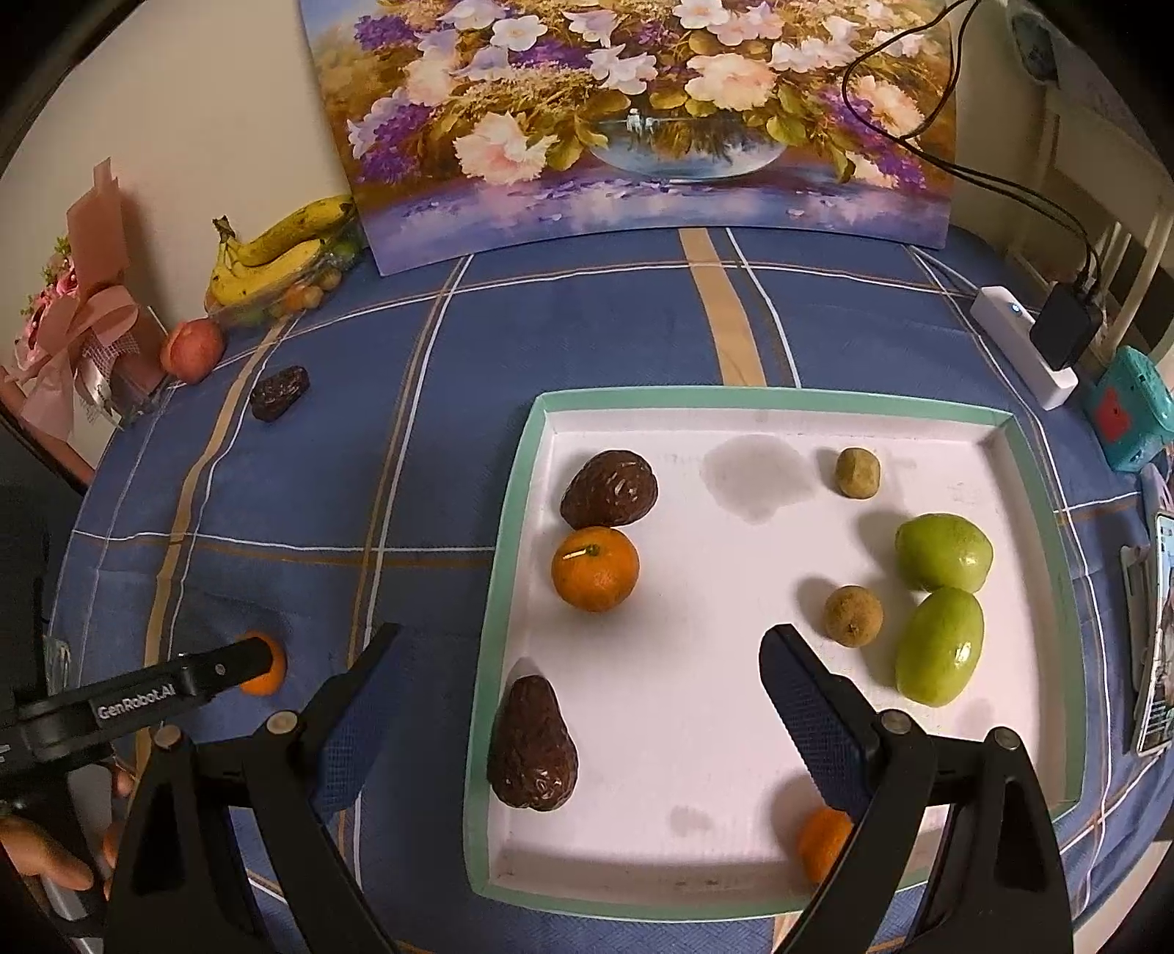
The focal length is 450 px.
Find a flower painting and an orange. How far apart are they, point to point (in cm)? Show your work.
Flower painting: pixel (486, 124), depth ~ 26.7 cm
Orange: pixel (596, 564), depth ~ 17.3 cm
Gap across the image ~ 34.8 cm
Depth gap = 26.7 - 17.3 = 9.4 cm
Total distance = sqrt(gap across the image**2 + depth gap**2) = sqrt(34.8**2 + 9.4**2) = 36.0 cm
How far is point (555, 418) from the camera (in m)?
0.23
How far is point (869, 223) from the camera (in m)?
0.30
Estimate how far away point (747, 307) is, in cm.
26.8
